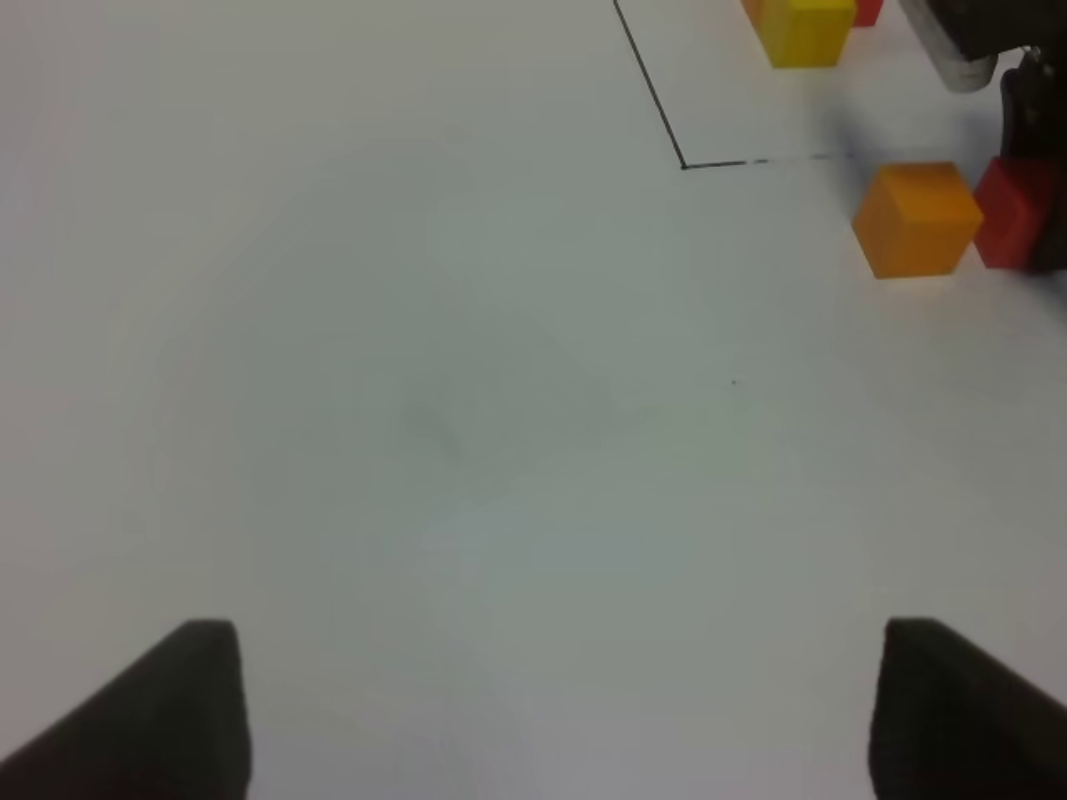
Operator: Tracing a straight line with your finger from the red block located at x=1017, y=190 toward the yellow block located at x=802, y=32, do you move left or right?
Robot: Left
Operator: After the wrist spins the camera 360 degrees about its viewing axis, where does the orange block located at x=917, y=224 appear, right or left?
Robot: Right
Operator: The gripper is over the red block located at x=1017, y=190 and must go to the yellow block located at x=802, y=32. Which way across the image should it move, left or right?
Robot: Left
